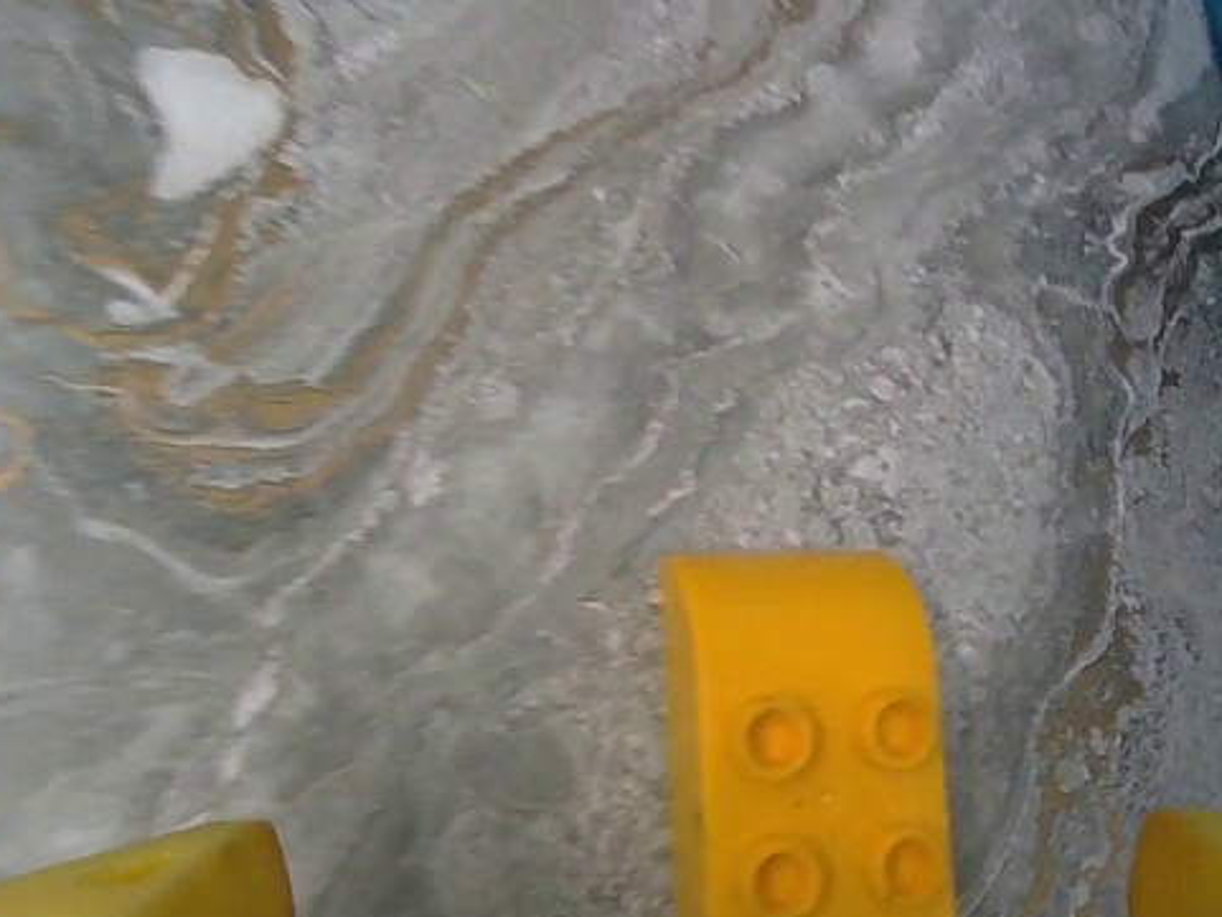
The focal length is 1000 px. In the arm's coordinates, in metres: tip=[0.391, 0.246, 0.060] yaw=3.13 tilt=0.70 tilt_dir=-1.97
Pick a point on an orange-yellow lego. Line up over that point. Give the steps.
Orange-yellow lego: pixel (809, 781)
Going straight down, the gripper lands at: (619, 816)
Gap right in the picture: about 0.019 m
Gap up in the picture: about 0.005 m
Picture right, in the arm's axes = (cos(yaw), sin(yaw)) = (cos(3.13), sin(3.13)) = (-1.000, 0.012)
Picture up, in the arm's axes = (-sin(yaw), cos(yaw)) = (-0.012, -1.000)
Move = gap right * picture right + gap up * picture up = 0.019 * (-1.000, 0.012) + 0.005 * (-0.012, -1.000) = (-0.019, -0.005) m
New position = tip + move = (0.391, 0.246) + (-0.019, -0.005) = (0.372, 0.241) m
Distance to move = sqrt((-0.019)^2 + (-0.005)^2) = 0.01965 m
Lined up to begin with (within 0.02 m)? 0.01965 < 0.02, so yes
